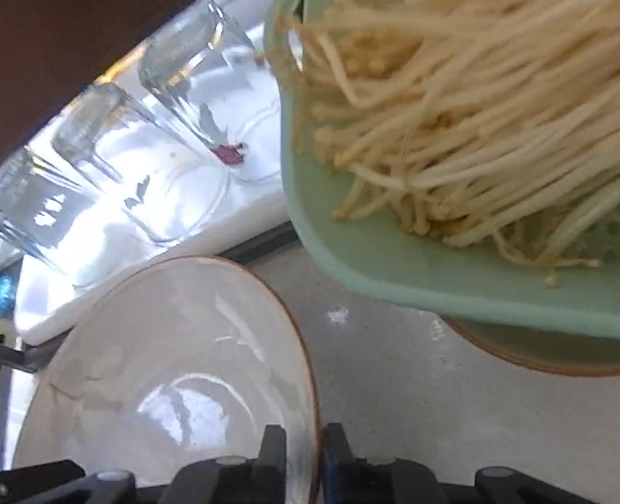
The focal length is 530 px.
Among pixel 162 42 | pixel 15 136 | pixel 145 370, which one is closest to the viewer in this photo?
pixel 145 370

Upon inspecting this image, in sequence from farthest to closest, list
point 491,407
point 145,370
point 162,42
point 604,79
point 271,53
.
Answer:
point 162,42 → point 145,370 → point 491,407 → point 271,53 → point 604,79

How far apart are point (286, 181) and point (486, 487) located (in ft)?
0.288

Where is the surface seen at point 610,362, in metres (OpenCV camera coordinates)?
(0.066, 0.022, 0.101)

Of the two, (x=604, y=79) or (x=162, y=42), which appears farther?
(x=162, y=42)

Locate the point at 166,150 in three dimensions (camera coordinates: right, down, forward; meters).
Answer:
(-0.081, -0.059, 0.295)

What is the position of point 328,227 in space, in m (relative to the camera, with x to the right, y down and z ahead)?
(0.005, -0.006, 0.131)

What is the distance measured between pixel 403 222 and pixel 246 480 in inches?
2.75

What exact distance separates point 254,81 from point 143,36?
0.200 ft

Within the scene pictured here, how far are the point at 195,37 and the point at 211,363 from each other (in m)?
0.152

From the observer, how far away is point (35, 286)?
1.135 feet

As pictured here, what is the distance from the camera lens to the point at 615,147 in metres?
0.092

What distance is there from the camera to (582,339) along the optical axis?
107 millimetres

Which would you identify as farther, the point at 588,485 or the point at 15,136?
the point at 15,136

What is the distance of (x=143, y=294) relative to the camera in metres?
0.219

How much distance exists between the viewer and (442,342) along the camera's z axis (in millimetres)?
200

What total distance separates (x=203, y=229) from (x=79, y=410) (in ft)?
0.357

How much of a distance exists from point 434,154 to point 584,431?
0.366 ft

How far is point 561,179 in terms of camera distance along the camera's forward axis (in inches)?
4.09

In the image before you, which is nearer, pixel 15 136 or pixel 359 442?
pixel 359 442

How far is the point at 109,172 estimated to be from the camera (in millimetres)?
301

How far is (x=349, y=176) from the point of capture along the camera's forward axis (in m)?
0.134

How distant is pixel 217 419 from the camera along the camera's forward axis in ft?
0.621
